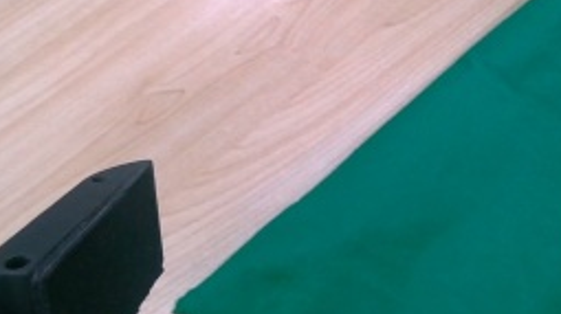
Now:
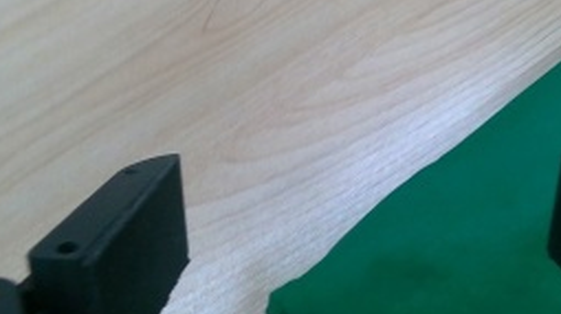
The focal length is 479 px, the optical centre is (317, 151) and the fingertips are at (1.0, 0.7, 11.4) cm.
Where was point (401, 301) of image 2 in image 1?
[270, 297]
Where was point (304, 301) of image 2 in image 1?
[199, 302]
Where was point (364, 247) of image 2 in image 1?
[245, 263]
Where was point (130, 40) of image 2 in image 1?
[85, 135]
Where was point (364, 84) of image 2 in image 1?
[252, 150]
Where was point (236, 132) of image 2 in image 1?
[162, 194]
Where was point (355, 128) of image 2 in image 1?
[247, 182]
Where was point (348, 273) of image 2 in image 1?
[233, 281]
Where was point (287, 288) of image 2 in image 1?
[187, 295]
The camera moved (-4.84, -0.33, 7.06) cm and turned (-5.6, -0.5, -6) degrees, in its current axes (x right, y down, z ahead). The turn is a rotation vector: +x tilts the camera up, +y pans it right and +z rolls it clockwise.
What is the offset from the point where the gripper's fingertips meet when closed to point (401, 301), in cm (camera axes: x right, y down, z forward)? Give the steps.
Same point in image 1: (270, 297)
Lens distortion: small
Without the rotation = (270, 297) rotated by (5.6, 0.5, 6) degrees = (263, 242)
Parallax in x = 263 - 401 = -138 px
Pixels from centre = 263 - 317 = -54 px
Depth = (focal length * move right - pixels from centre * move ahead) / parallax = (479 * (-4.84) - (-54) * 7.06) / (-138) = (-2318.36 - (-381.24)) / (-138) = -1937.12 / (-138) = 14.0 cm
Right of the camera = (x - centre x) * depth / focal length = (401 - 317) * 14.0 / 479 = 2.5 cm
Down from the camera = (y - centre y) * depth / focal length = (301 - 151) * 14.0 / 479 = 4.4 cm
Offset = (right, down, depth) - fingertips = (2.5, 4.4, 14.0) - (1.0, 0.7, 11.4) = (1.5, 3.7, 2.6) cm
Between the fingers? no
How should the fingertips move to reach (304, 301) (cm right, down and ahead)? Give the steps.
Same point in image 1: (199, 302)
Lens distortion: small
Without the rotation = (199, 302) rotated by (5.6, 0.5, 6) degrees = (194, 239)
Parallax in x = 194 - 304 = -110 px
Pixels from centre = 194 - 317 = -123 px
Depth = (focal length * move right - pixels from centre * move ahead) / parallax = (479 * (-4.84) - (-123) * 7.06) / (-110) = (-2318.36 - (-868.38)) / (-110) = -1449.98 / (-110) = 13.2 cm
Right of the camera = (x - centre x) * depth / focal length = (304 - 317) * 13.2 / 479 = -0.4 cm
Down from the camera = (y - centre y) * depth / focal length = (301 - 151) * 13.2 / 479 = 4.1 cm
Offset = (right, down, depth) - fingertips = (-0.4, 4.1, 13.2) - (1.0, 0.7, 11.4) = (-1.4, 3.4, 1.8) cm
Between the fingers? no
